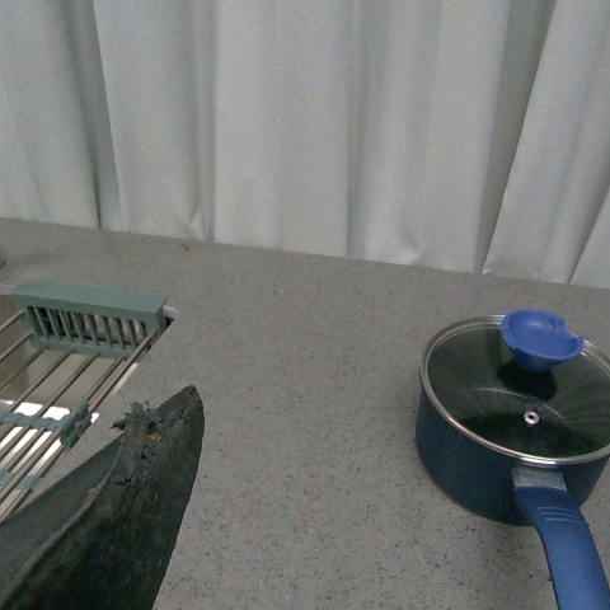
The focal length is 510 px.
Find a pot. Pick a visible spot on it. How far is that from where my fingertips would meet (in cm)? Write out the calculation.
Where the fingertips would meet: pixel (415, 405), depth ≈ 10.2 cm
Pot: pixel (540, 470), depth ≈ 33.8 cm
Forward = object depth - fingertip depth = 33.8 - 10.2 = 23.6 cm
Right of the fingertips ≈ 10.8 cm
Down from the fingertips ≈ 8.7 cm
Straight-line distance = √(forward² + right² + down²) = √(23.6² + 10.8² + 8.7²) = 27.4 cm
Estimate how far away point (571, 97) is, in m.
0.574
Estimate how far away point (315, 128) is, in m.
0.645
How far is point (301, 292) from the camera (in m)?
0.658
